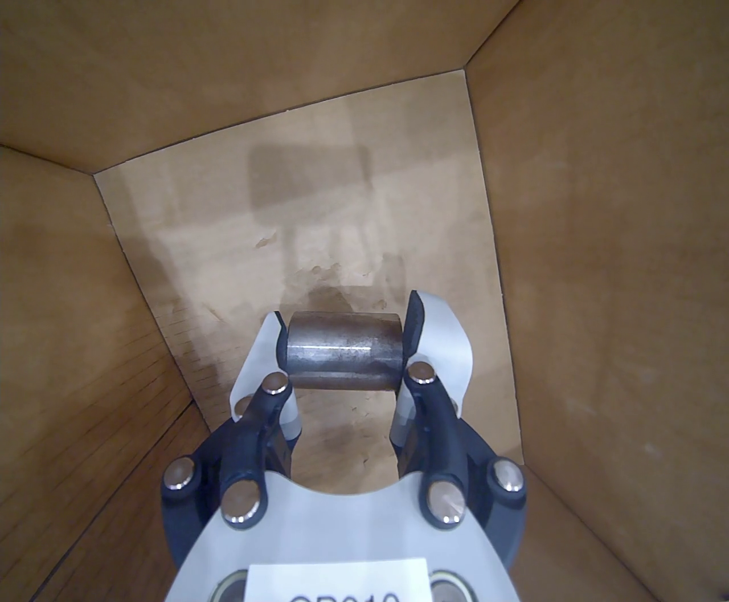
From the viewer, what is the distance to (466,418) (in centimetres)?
20.7

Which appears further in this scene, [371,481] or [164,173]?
[371,481]

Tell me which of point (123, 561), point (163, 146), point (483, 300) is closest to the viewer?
point (123, 561)

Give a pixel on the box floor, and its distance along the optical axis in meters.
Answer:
[318,188], 0.160 meters

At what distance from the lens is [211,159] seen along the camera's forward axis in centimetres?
14.8

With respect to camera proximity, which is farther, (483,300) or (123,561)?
(483,300)

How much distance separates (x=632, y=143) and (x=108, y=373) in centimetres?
22.6

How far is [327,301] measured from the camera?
0.175 meters

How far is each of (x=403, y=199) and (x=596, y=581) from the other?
0.244m

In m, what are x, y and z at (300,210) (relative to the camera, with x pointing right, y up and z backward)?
(-0.032, 0.054, -0.162)

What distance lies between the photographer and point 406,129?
15.6 centimetres

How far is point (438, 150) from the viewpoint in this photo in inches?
6.37

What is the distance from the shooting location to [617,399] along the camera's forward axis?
118mm

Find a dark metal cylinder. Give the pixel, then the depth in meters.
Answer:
(342, 350), 0.111 meters

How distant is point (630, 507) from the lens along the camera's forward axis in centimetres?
12.2

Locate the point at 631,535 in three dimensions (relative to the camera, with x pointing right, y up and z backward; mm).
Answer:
(142, -117, -123)

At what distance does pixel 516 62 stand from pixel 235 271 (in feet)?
0.591

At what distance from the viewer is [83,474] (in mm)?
96

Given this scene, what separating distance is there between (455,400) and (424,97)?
0.541ft
